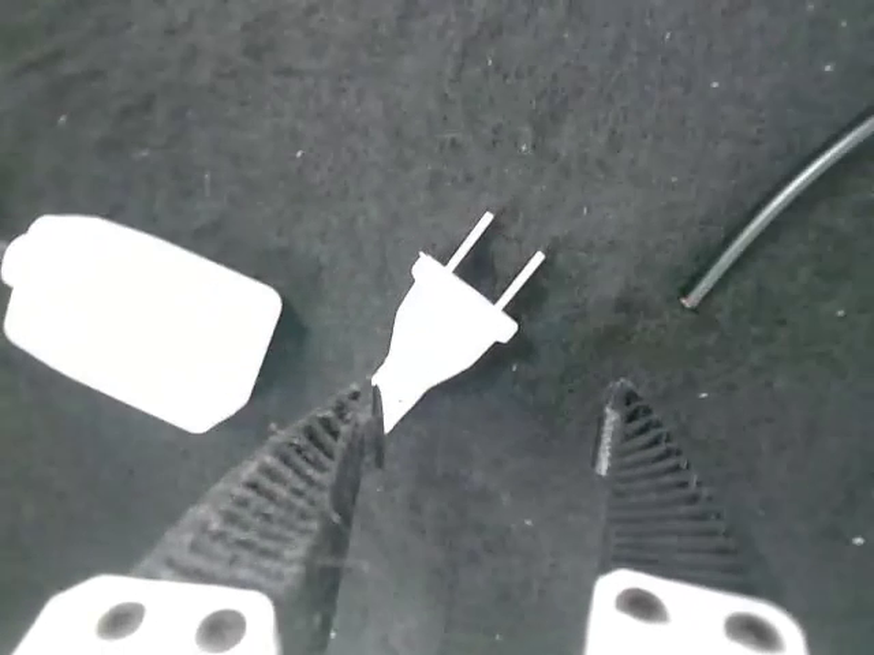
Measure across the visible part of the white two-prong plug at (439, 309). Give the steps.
Real size ≈ 2.3 cm
Edges: (411, 273), (477, 359)
Size in pixels = √((477 − 411)² + (359 − 273)²) = 108 px
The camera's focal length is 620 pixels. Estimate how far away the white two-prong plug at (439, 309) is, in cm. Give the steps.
Distance = focal length × real size ÷ size in pixels = 620 × 2.3 ÷ 108 = 13.2 cm
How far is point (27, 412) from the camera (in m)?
0.147
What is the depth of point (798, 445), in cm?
13.0
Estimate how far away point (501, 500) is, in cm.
13.9
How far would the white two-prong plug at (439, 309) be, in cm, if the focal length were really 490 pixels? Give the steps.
Distance = focal length × real size ÷ size in pixels = 490 × 2.3 ÷ 108 = 10.4 cm
